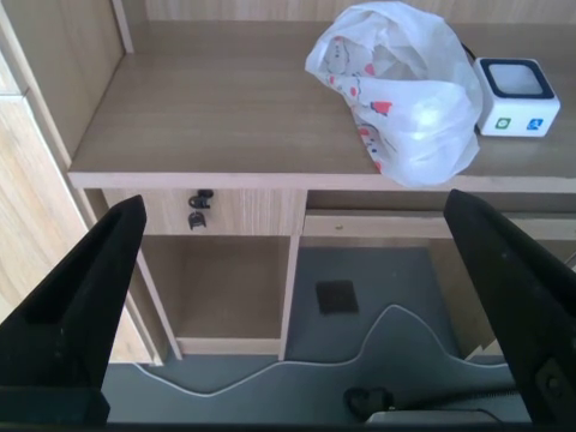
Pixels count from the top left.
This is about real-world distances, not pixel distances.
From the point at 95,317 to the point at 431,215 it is 0.59 m.
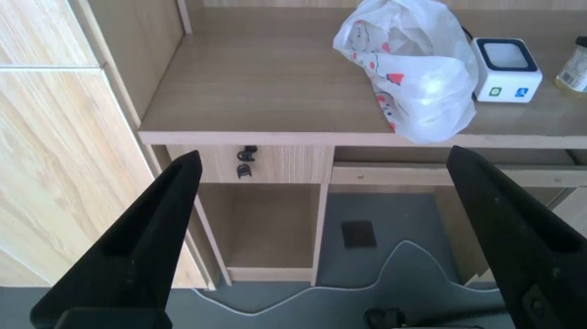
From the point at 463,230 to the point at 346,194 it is 0.41 m.
